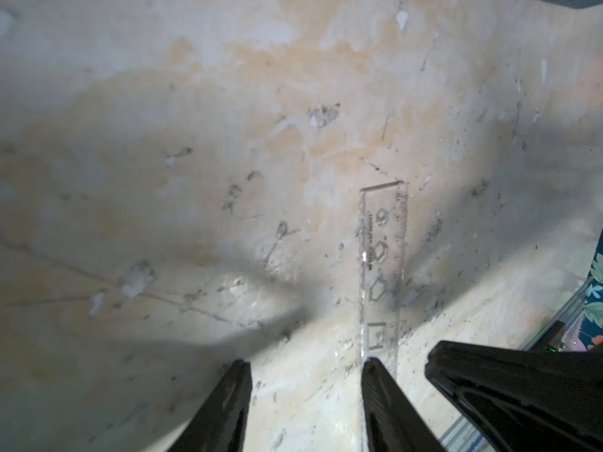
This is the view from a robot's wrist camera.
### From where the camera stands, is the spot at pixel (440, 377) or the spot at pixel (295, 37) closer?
The spot at pixel (295, 37)

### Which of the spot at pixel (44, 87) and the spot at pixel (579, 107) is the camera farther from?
The spot at pixel (579, 107)

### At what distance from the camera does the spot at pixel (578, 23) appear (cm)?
~19.7 centimeters

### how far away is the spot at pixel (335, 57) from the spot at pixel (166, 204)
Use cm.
~7.4 centimeters

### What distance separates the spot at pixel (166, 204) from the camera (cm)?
~7.4 centimeters

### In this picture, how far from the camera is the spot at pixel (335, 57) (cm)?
~9.1 centimeters

